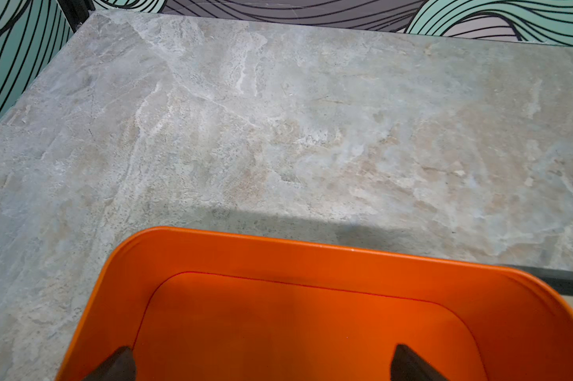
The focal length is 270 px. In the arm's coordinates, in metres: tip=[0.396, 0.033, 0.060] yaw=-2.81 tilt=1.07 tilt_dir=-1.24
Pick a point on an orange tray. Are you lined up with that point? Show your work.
Orange tray: at (264, 328)
Spot straight below the gripper: (259, 372)
Gap right in the image ≈ 0.002 m
Gap up in the image ≈ 0.019 m
Image right, in the arm's axes = (cos(yaw), sin(yaw)) = (cos(-2.81), sin(-2.81)) = (-0.946, -0.326)
Image up, in the arm's axes = (-sin(yaw), cos(yaw)) = (0.326, -0.946)
Move = gap right * image right + gap up * image up = 0.002 * (-0.946, -0.326) + 0.019 * (0.326, -0.946) = (0.004, -0.019) m
New position = tip + move = (0.396, 0.033) + (0.004, -0.019) = (0.400, 0.014) m
Length of the move = sqrt(0.004^2 + (-0.019)^2) = 0.019 m
Lined up (within 0.02 m)? 0.019 < 0.02, so yes
